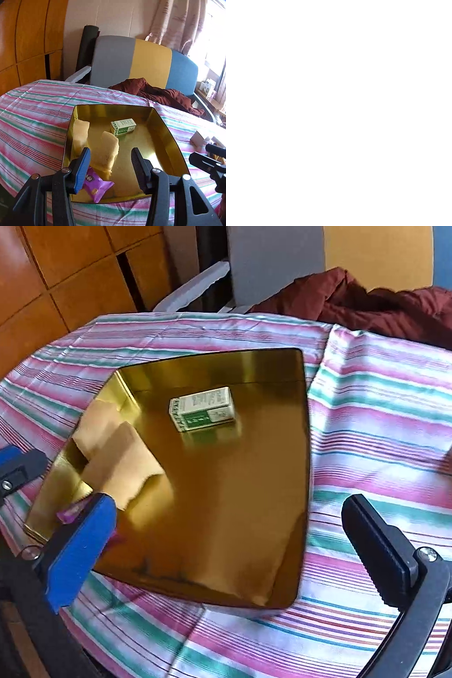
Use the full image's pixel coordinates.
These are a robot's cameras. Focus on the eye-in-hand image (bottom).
(1) Estimate the camera's range to the maroon garment near (406, 305). (in mm)
Solution: 429
(2) Judging by the image, how wide do you think the green-and-white box near (202, 409) is (mm)?
Solution: 44
(3) How long is the green-and-white box near (202, 409) please (mm)?
Solution: 77
(4) Say the depth of the green-and-white box near (202, 409). (in mm)
Solution: 313
(5) what depth is the gold tin tray near (274, 504) at
(in mm)
Solution: 243
